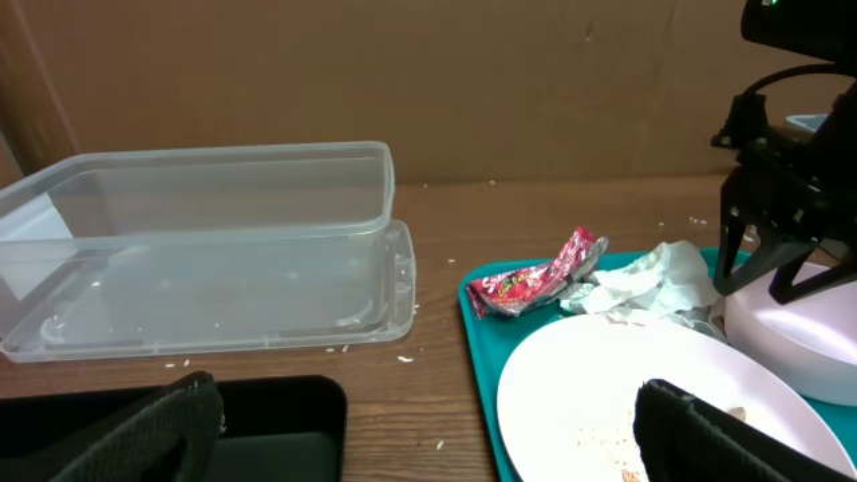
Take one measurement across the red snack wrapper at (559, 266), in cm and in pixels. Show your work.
Physical size ≈ 13.5 cm
Edges: (474, 310), (607, 242)
Apparent size = √((607 - 474)² + (310 - 242)²) = 149 px
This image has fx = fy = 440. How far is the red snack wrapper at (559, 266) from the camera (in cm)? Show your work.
Distance from the camera = focal length × physical size / apparent size = 440 × 13.5 / 149 = 39.9 cm
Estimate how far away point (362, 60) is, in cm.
53.1
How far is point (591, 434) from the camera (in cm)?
26.3
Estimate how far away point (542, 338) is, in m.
0.316
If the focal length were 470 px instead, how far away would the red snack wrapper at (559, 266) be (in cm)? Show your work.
Distance from the camera = focal length × physical size / apparent size = 470 × 13.5 / 149 = 42.6 cm
